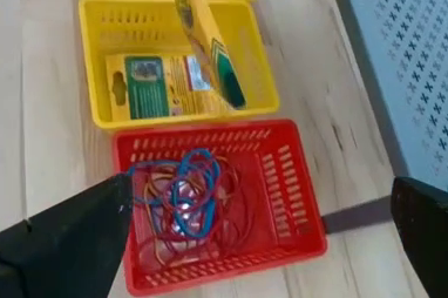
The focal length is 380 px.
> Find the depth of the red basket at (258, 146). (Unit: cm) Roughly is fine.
35 centimetres.
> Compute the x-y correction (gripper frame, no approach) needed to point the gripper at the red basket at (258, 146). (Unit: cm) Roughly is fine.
Right by 2 centimetres, down by 8 centimetres.
